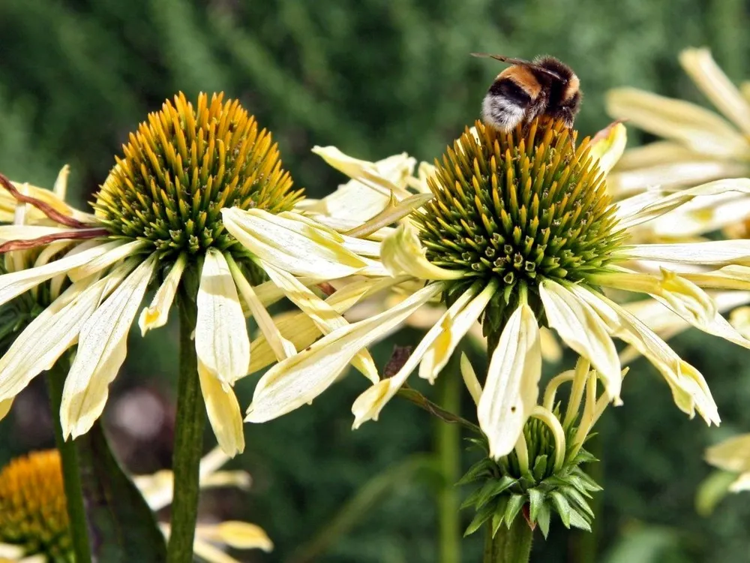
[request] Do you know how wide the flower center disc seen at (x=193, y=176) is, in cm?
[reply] 3.2 cm
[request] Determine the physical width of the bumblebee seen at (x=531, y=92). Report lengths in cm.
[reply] 1.0 cm
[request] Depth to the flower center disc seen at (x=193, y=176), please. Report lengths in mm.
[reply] 255 mm
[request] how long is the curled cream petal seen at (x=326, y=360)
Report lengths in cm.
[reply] 3.4 cm
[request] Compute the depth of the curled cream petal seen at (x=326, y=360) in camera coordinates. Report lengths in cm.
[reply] 22.0 cm
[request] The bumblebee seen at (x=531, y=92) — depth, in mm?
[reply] 248 mm
